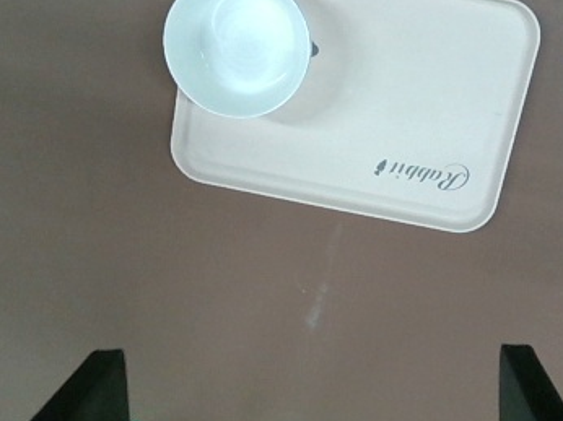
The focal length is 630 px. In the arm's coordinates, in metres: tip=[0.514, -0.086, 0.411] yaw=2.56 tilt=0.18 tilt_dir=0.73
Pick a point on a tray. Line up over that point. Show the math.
Tray: pixel (396, 130)
Going straight down, the gripper lands at: (366, 72)
Offset right in the picture ≈ 0.027 m
Offset up in the picture ≈ -0.054 m
Picture right, in the arm's axes = (cos(yaw), sin(yaw)) = (cos(2.56), sin(2.56)) = (-0.836, 0.549)
Picture up, in the arm's axes = (-sin(yaw), cos(yaw)) = (-0.549, -0.836)
Move = offset right * picture right + offset up * picture up = 0.027 * (-0.836, 0.549) + (-0.054) * (-0.549, -0.836) = (0.007, 0.060) m
Goal = tip + move = (0.514, -0.086) + (0.007, 0.060) = (0.521, -0.026) m
Distance to move = sqrt(0.007^2 + 0.060^2) = 0.060 m
Lined up already (within 0.02 m)? 0.060 >= 0.02, so no
